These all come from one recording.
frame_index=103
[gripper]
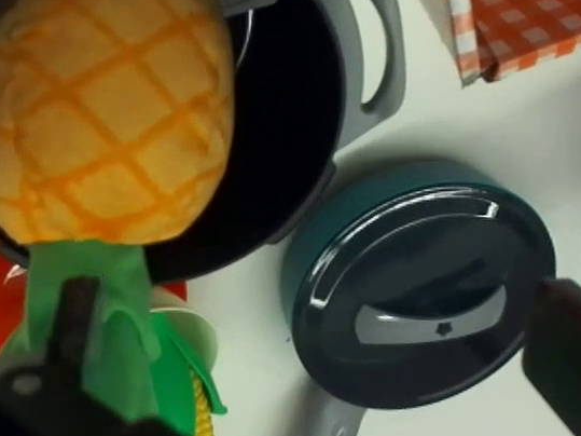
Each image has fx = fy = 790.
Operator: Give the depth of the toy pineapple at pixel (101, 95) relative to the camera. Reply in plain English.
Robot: Its depth is about 7.5in.
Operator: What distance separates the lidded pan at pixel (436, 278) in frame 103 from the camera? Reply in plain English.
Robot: About 13.1in.
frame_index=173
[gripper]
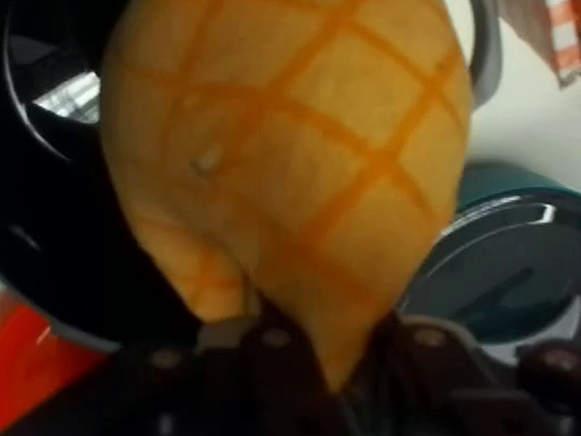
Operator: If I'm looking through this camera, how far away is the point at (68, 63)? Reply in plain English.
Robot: 8.9in.
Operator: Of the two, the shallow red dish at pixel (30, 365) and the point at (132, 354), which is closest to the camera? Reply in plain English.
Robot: That would be the point at (132, 354).
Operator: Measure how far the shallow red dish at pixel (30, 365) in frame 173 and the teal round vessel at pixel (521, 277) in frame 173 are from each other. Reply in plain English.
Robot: Straight line: 7.1in.
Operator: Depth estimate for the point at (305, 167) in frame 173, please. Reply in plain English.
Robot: Around 5.3in.
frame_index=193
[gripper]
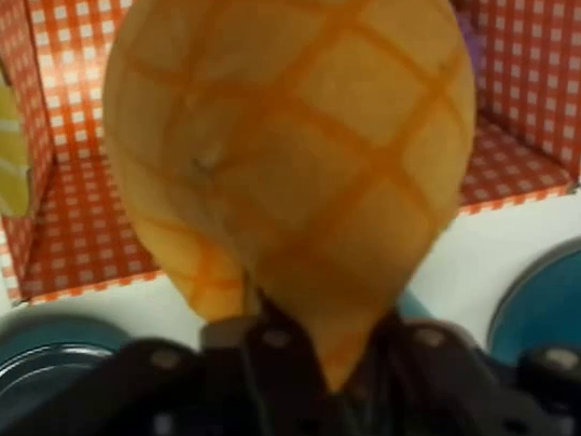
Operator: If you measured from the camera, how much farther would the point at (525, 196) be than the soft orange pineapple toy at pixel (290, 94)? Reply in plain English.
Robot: The gap is 9.4in.
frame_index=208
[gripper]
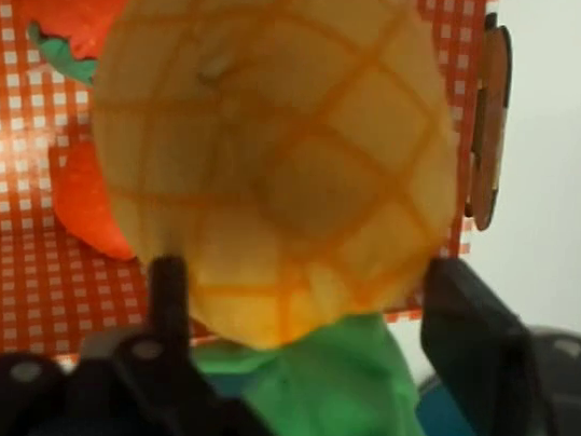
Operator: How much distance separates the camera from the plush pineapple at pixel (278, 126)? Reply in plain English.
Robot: It's roughly 6.2in from the lens.
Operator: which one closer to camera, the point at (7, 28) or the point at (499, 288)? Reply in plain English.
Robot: The point at (7, 28) is nearer the lens.
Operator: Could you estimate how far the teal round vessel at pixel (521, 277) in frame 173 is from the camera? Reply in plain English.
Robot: Close to 12.0in.
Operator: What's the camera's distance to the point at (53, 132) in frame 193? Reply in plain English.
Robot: Somewhere near 15.2in.
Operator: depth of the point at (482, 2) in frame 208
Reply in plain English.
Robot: Somewhere near 12.5in.
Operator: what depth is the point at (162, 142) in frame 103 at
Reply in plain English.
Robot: 7.8in.
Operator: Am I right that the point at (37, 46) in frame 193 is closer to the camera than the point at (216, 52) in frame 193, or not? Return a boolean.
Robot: False
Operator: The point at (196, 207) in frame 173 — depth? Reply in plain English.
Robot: Somewhere near 5.5in.
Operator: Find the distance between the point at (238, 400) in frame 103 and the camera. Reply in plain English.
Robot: 14.9in.
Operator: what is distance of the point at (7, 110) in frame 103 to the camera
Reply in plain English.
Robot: It's about 7.6in away.
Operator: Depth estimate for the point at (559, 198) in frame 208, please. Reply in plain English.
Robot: Roughly 19.2in.
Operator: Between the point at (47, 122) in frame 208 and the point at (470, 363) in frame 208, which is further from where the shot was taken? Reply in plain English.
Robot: The point at (47, 122) in frame 208 lies farther out.
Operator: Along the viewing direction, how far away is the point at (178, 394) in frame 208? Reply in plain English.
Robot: Around 4.3in.
